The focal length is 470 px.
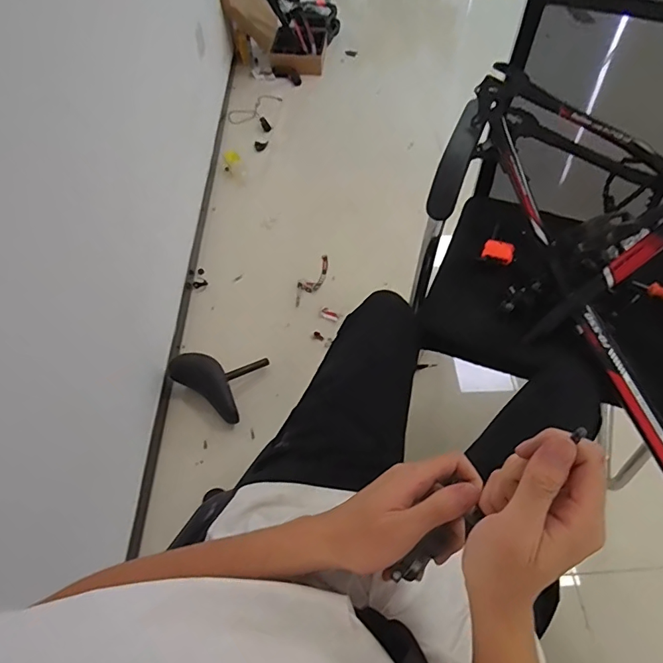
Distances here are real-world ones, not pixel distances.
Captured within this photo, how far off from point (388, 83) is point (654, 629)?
7.370 ft

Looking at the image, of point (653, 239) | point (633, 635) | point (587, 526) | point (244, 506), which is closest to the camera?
point (587, 526)

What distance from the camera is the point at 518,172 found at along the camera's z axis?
30.01 inches

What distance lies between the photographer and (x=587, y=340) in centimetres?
70.9

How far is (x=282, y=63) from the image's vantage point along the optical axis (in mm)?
2411

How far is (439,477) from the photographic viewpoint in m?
0.333

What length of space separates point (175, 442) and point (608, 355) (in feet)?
3.151

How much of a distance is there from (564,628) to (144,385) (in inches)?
41.39

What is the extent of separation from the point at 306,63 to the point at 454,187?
77.54 inches

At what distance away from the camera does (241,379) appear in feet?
4.287

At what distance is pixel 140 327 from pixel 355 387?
2.258ft

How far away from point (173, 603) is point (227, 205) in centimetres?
164.7

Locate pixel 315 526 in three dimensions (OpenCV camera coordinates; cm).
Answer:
(-1.2, 14.6, 33.9)

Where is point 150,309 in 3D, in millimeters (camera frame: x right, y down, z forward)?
(-441, -49, 1196)

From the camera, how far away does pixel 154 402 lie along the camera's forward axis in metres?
1.114

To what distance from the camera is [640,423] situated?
664 millimetres

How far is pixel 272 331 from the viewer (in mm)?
1419

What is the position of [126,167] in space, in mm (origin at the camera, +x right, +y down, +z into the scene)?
(-443, -352, 1097)

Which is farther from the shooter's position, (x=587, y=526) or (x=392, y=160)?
(x=392, y=160)

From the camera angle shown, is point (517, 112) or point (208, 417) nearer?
point (517, 112)

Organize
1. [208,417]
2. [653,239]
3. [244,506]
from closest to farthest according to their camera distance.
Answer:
1. [244,506]
2. [653,239]
3. [208,417]

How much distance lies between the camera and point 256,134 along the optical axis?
223.3 centimetres
